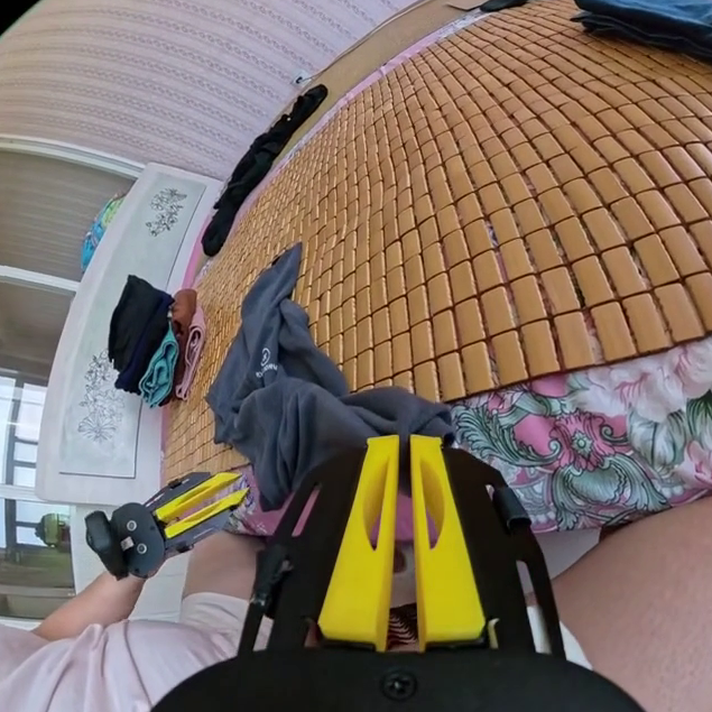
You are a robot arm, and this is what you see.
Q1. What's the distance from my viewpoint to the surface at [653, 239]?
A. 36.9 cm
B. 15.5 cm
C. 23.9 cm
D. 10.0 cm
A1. B

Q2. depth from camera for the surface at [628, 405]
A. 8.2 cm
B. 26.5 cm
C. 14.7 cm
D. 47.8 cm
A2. C

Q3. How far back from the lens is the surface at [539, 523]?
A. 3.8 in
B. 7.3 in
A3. B

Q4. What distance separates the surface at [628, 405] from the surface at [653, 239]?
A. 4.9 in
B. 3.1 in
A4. A

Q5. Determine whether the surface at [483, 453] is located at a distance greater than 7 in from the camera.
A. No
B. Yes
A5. B

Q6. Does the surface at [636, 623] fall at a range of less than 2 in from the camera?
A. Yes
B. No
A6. B

